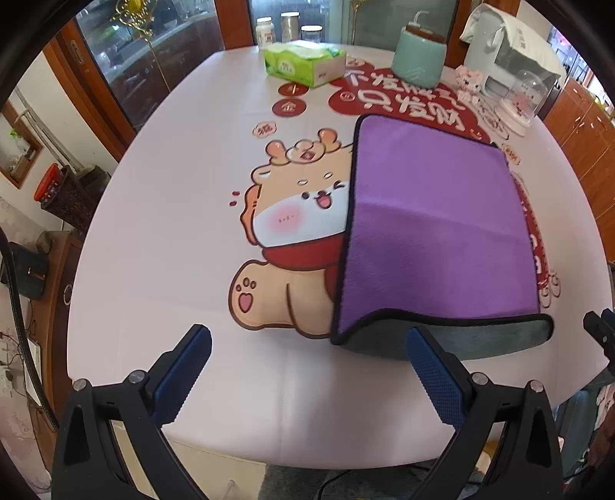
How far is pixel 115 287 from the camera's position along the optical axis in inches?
9.10

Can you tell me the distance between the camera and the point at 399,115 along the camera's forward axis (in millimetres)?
322

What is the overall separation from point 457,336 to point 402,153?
23.8 centimetres

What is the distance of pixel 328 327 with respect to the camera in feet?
0.696

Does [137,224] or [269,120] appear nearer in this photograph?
[137,224]

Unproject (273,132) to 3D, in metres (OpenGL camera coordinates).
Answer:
(-0.047, 0.187, -0.306)

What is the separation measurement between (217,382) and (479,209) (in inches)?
14.70

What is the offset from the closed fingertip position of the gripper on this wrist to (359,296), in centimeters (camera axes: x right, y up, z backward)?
(5.1, 0.1, -8.6)

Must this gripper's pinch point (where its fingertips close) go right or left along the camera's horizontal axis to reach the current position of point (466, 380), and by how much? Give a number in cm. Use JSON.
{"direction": "right", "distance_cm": 5.8}

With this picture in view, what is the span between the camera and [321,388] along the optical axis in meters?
0.193

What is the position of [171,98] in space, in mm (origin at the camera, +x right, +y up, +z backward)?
(-308, 373, -382)

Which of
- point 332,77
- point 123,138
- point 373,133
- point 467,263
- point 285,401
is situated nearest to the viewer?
point 285,401

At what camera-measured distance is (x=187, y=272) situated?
23.5 centimetres

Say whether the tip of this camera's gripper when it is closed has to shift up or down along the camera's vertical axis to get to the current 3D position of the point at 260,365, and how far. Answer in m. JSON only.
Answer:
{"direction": "down", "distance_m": 0.062}

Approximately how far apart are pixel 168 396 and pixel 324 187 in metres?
0.253

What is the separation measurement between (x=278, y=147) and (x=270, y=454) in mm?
361

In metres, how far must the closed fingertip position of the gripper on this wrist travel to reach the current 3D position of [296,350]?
0.089

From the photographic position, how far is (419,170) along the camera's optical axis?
269mm

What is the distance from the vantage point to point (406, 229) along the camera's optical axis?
0.240 m

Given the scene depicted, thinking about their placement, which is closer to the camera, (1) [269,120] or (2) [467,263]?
(2) [467,263]

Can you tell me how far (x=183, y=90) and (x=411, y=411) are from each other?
0.698m

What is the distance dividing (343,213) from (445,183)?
15.3cm

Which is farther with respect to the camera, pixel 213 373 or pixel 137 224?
pixel 137 224

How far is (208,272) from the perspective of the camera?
23.4cm

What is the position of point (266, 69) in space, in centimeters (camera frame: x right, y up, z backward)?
(-8.3, 40.1, -37.2)

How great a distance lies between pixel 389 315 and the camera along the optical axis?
0.610ft

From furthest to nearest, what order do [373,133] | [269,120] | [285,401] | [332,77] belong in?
[332,77] → [269,120] → [373,133] → [285,401]
